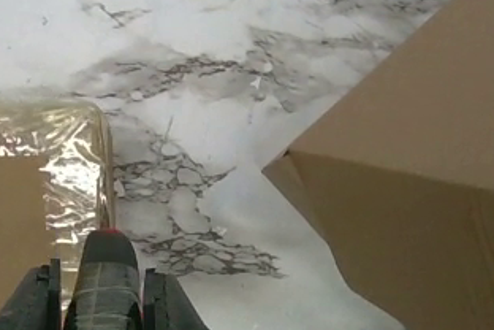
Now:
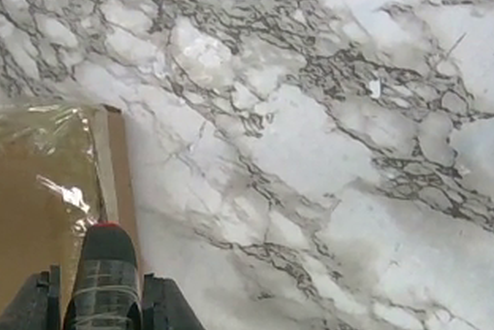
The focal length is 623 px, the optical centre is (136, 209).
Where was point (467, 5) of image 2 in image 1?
[164, 92]
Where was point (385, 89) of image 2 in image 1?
[127, 185]
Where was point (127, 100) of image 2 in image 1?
out of view
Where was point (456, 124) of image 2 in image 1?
[198, 193]
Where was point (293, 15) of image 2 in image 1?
hidden
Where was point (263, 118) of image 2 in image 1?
hidden
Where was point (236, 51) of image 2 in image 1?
out of view
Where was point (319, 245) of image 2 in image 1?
out of view
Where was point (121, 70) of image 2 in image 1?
out of view
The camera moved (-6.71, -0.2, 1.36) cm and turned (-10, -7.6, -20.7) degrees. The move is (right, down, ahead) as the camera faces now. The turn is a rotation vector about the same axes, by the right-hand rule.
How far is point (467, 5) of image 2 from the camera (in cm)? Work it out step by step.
Same point in image 1: (164, 92)
Lens distortion: too large to triangulate
Depth ≈ 27.9 cm
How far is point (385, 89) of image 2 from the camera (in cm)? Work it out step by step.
Same point in image 1: (127, 185)
Lens distortion: small
Corrected for the turn = (127, 185) rotated by (10, 7.6, 20.7) degrees = (238, 89)
Disparity in x = 238 - 385 = -147 px
Pixels from centre = 238 - 136 = 102 px
Depth = (focal length × move right - pixels from centre × move ahead) / disparity = (623 × (-6.71) - 102 × 1.36) / (-147) = (-4180.33 - 138.72) / (-147) = -4319.05 / (-147) = 29.4 cm
